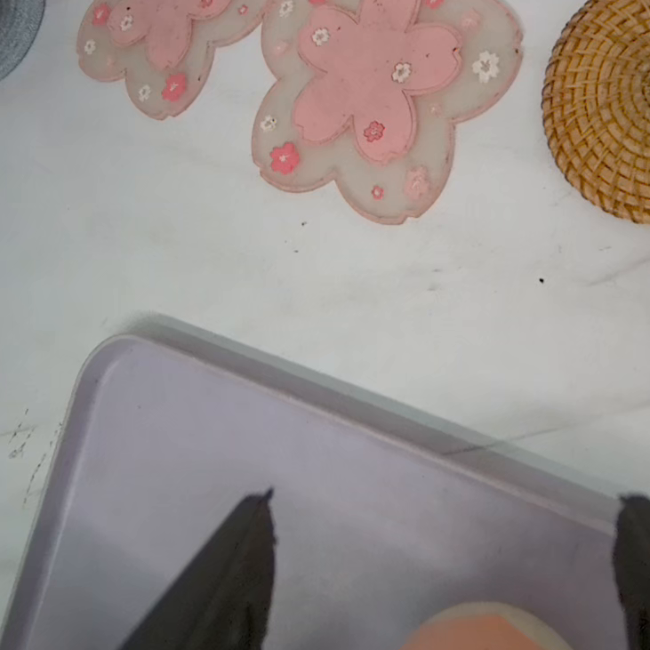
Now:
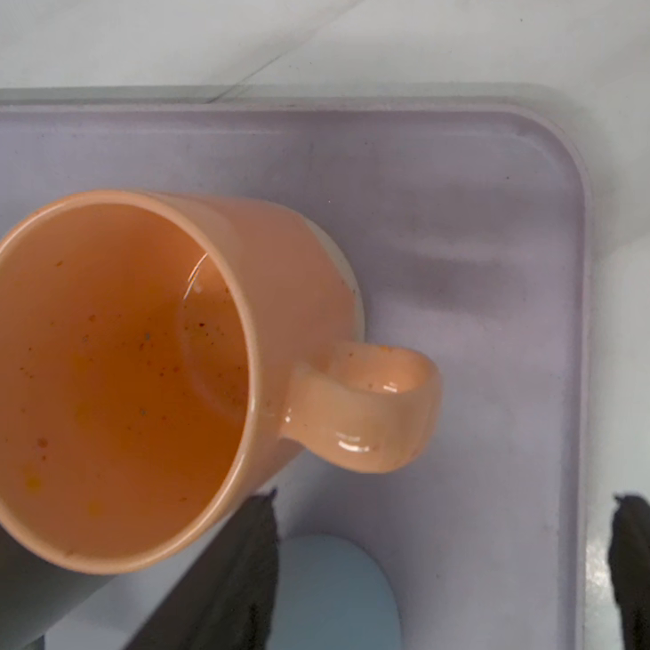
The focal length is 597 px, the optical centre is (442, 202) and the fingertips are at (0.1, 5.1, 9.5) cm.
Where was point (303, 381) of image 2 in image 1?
out of view
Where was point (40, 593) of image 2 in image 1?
out of view
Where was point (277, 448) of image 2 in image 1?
out of view
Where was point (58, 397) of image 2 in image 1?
out of view
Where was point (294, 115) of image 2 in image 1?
[562, 505]
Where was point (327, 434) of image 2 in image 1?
out of view
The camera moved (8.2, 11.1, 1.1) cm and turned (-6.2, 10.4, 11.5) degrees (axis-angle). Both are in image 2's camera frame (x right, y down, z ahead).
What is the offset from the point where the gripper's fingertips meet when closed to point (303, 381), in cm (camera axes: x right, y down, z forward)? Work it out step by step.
Same point in image 1: out of view, so can't triangulate
Depth by eye ≈ 14.9 cm
Right of the camera ≈ -3.5 cm
Down from the camera ≈ 4.2 cm
Offset = (right, down, depth) - fingertips = (-3.5, 4.2, 14.9) - (0.1, 5.1, 9.5) = (-3.6, -0.9, 5.4) cm
Between the fingers? no
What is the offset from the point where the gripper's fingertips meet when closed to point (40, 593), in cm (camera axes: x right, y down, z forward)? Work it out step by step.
Same point in image 1: out of view, so can't triangulate
Depth by eye ≈ 19.3 cm
Right of the camera ≈ -13.0 cm
Down from the camera ≈ 11.8 cm
Offset = (right, down, depth) - fingertips = (-13.0, 11.8, 19.3) - (0.1, 5.1, 9.5) = (-13.1, 6.7, 9.8) cm
Between the fingers? no
